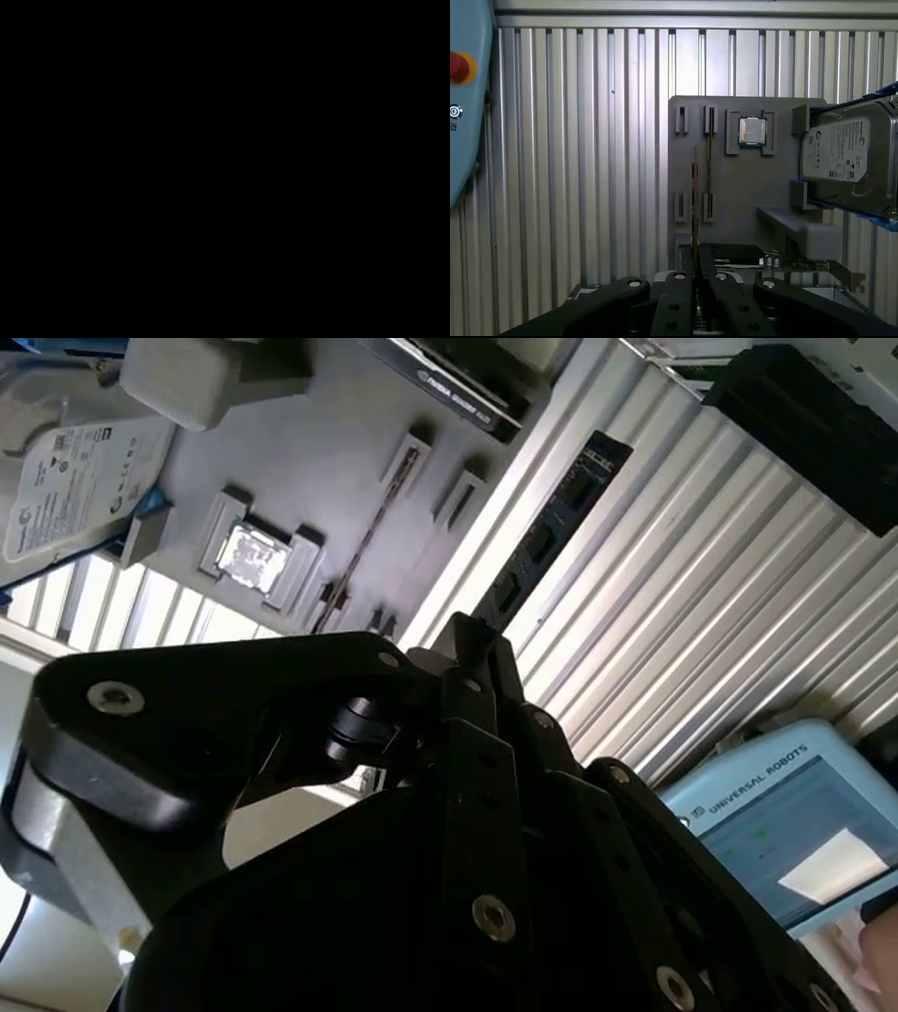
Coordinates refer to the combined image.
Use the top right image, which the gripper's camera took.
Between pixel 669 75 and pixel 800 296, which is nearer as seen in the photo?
pixel 800 296

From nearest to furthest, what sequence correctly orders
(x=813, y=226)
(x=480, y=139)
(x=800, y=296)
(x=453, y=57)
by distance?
(x=800, y=296), (x=813, y=226), (x=453, y=57), (x=480, y=139)

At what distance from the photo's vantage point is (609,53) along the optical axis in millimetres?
356

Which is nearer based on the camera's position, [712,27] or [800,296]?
[800,296]

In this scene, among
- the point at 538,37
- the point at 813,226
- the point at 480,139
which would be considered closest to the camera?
the point at 813,226

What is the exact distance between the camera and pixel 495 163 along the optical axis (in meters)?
0.36

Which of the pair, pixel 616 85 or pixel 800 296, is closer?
pixel 800 296

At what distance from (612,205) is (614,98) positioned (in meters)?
0.14

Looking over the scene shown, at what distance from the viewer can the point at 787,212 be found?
1.150 ft

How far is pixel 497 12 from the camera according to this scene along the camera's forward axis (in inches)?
13.91

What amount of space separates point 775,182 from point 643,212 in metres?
0.18

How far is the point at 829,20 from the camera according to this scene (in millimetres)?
357

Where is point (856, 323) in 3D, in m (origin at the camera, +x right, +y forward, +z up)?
(0.052, 0.079, -0.044)

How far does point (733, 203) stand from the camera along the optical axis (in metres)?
0.36

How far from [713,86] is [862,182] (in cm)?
20.2

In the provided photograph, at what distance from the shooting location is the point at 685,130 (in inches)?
13.61

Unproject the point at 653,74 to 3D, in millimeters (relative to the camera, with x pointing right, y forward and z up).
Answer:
(-26, 357, 125)

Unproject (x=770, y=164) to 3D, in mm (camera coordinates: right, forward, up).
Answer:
(124, 358, 8)

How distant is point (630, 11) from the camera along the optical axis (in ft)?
1.16

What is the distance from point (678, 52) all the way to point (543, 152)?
218mm

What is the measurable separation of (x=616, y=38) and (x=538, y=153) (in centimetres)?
18.0

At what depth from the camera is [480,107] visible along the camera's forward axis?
321 millimetres

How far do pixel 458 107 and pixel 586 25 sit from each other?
0.18 metres
